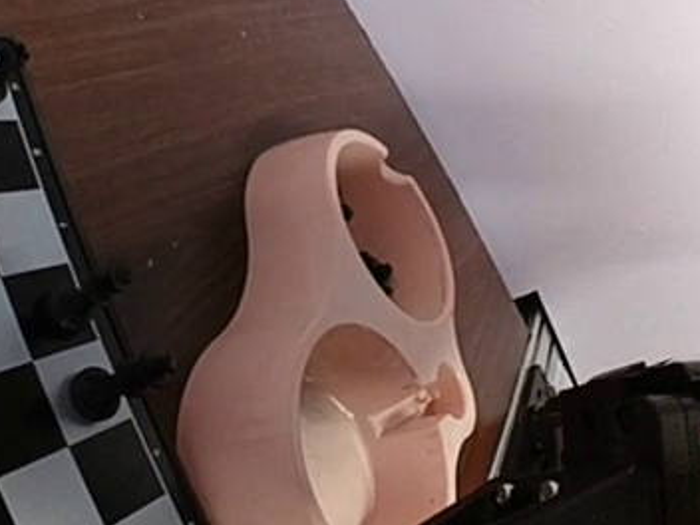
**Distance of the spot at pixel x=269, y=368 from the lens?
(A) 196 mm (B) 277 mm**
B

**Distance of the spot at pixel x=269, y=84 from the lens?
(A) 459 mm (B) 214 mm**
A

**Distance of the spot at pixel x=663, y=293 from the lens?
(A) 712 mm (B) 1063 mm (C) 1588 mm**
A

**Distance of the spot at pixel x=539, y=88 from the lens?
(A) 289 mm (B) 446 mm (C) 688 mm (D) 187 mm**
C

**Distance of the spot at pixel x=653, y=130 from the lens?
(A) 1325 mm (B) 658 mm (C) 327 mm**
B

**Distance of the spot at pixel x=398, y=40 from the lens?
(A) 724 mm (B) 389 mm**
A

